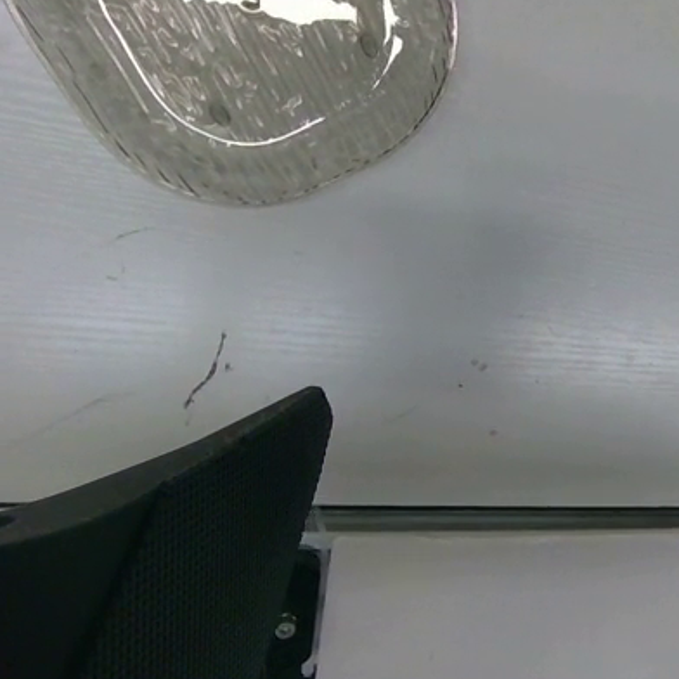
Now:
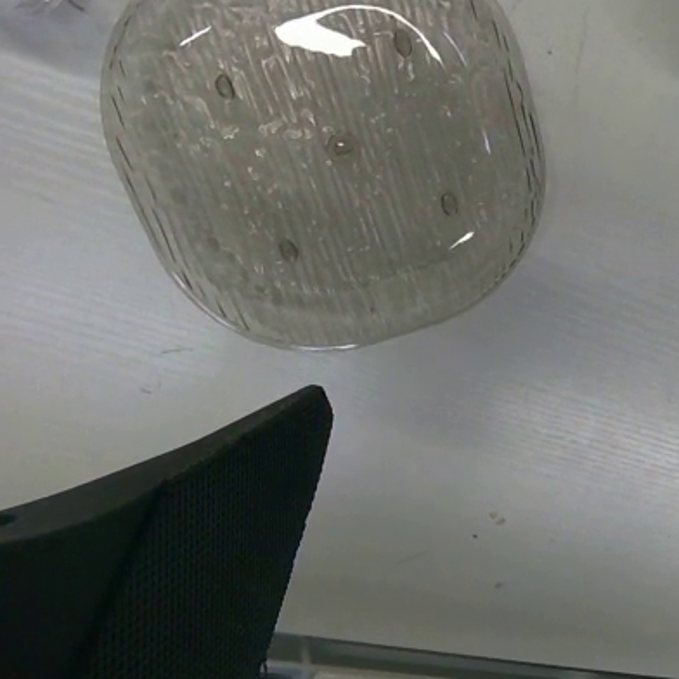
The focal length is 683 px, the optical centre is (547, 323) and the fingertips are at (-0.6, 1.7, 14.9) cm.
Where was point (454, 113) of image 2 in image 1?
out of view
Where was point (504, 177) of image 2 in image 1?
[417, 6]
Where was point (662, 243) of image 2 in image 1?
[584, 57]
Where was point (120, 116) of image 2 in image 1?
out of view
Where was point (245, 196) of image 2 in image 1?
[166, 65]
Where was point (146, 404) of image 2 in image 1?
[115, 291]
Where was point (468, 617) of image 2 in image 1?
[469, 468]
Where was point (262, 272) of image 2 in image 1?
[198, 142]
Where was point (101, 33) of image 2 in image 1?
out of view
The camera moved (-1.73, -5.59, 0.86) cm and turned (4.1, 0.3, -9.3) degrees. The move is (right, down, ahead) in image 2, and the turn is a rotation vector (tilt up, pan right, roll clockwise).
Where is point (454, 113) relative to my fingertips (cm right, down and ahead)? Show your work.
Match in image 1: out of view, so can't triangulate
Depth ≈ 26.4 cm
Right of the camera = (x − centre x) × depth / focal length = (454 − 547) × 26.4 / 683 = -3.6 cm
Down from the camera = (y − centre y) × depth / focal length = (113 − 323) × 26.4 / 683 = -8.1 cm
From the fingertips = (right, down, depth) − fingertips = (-3.6, -8.1, 26.4) − (-0.6, 1.7, 14.9) = (-3.0, -9.8, 11.5) cm
Between the fingers? no
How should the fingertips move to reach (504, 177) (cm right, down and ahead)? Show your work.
Match in image 1: (417, 6)
Lens distortion: small
Corrected for the turn = (417, 6) rotated by (-4.1, -0.3, 9.3) degrees = (465, 47)
Shift in y = 47 − 177 = -130 px
Pixels from centre = 47 − 323 = -276 px
Depth = (focal length × move down − pixels from centre × move ahead) / shift = (683 × (-5.59) − (-276) × 0.86) / (-130) = (-3817.97 − (-237.36)) / (-130) = -3580.61 / (-130) = 27.5 cm
Right of the camera = (x − centre x) × depth / focal length = (504 − 547) × 27.5 / 683 = -1.7 cm
Down from the camera = (y − centre y) × depth / focal length = (177 − 323) × 27.5 / 683 = -5.9 cm
From the fingertips = (right, down, depth) − fingertips = (-1.7, -5.9, 27.5) − (-0.6, 1.7, 14.9) = (-1.1, -7.6, 12.6) cm
Between the fingers? no
